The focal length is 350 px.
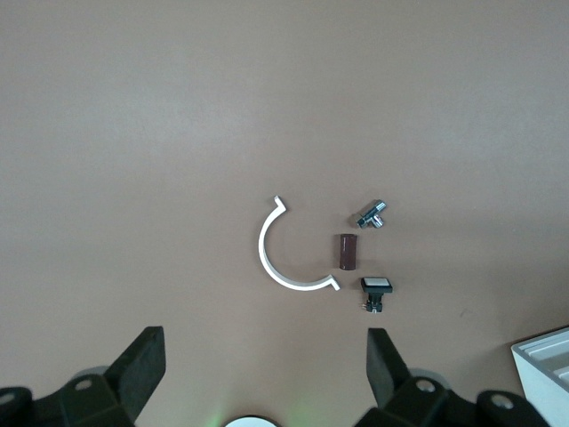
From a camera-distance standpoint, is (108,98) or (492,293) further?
(492,293)

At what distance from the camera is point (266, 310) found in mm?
651

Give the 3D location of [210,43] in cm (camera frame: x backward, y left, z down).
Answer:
(-57.8, 13.0, -29.4)

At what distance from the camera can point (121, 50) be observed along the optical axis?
1.909 feet

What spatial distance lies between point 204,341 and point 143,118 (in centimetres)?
42.6

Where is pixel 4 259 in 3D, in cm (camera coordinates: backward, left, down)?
(-64.4, 53.4, 7.9)

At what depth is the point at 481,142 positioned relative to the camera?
59.5 centimetres

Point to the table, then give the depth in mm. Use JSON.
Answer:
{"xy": [265, 365], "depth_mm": 669}

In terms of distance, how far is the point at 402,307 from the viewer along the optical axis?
0.645 metres

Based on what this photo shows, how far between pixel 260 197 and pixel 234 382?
37.0cm

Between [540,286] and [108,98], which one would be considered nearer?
[108,98]

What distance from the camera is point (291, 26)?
1.874ft

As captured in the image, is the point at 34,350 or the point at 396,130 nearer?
the point at 396,130

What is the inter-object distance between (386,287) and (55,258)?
61.3cm

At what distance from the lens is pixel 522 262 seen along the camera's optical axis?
0.627m

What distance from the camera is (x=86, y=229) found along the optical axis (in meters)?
0.632

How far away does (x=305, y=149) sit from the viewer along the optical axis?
0.603 meters

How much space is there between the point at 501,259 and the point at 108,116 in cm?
75.1
